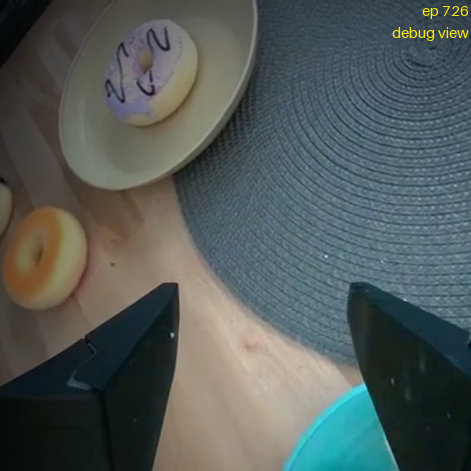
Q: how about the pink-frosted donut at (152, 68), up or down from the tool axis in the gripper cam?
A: Up.
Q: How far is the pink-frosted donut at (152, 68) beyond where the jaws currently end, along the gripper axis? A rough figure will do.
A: 9 in.
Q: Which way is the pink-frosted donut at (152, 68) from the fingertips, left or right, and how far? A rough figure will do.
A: Left 3 in.
